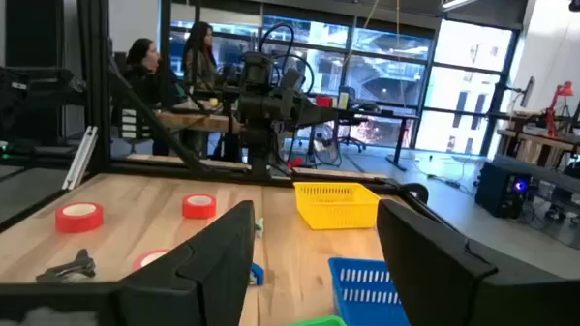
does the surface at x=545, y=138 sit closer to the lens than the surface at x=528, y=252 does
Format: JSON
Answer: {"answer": false}
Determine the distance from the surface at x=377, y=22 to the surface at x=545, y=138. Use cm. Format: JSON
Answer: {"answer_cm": 243}
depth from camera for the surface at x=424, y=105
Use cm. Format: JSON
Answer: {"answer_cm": 436}
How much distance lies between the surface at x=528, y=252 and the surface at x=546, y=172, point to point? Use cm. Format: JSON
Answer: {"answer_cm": 101}
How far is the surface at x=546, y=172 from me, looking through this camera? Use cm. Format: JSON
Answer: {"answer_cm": 293}
